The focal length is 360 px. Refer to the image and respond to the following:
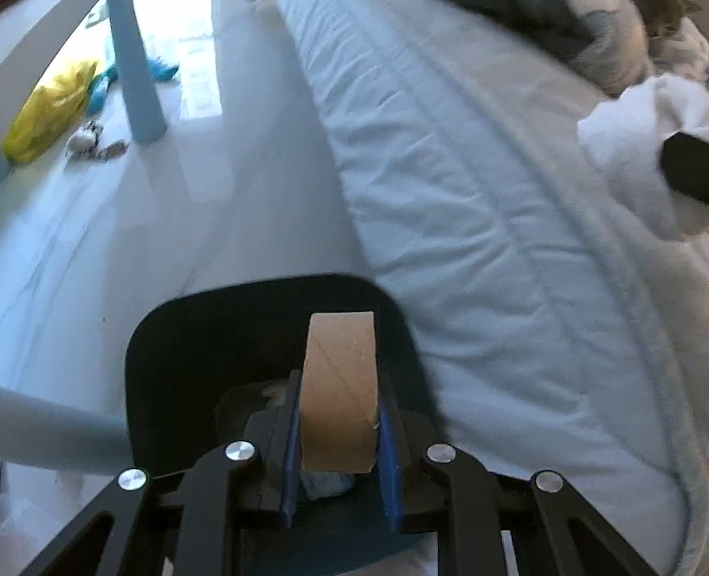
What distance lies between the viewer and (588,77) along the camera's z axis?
247 millimetres

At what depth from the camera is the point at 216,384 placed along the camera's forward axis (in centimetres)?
44.1

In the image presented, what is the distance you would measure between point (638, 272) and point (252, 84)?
93.0 centimetres

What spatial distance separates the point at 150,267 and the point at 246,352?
29.4 centimetres

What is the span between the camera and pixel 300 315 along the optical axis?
32.6cm

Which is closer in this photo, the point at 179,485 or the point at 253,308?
the point at 179,485

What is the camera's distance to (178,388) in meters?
0.314

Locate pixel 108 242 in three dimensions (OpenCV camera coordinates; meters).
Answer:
(-0.447, -0.085, 0.550)

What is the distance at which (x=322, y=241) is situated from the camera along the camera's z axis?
63.2 cm

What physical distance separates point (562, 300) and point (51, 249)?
77.8 cm

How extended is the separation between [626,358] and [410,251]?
0.192 meters

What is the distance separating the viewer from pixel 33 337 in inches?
17.46

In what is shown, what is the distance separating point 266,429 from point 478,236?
0.614 feet

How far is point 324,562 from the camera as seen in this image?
210 mm

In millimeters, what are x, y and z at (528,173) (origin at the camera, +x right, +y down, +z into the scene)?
(105, -69, 193)

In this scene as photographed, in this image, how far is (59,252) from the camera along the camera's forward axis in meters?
0.519

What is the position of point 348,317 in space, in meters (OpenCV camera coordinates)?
(-0.002, 0.010, 0.128)

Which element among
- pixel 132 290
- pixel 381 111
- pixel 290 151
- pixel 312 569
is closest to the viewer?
pixel 312 569

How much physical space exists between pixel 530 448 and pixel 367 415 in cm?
14.5

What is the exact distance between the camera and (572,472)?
15.6 cm

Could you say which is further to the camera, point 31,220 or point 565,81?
point 31,220

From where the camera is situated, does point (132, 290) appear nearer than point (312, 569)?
No

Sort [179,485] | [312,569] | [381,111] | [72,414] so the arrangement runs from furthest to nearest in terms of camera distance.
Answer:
[381,111] > [72,414] > [312,569] > [179,485]
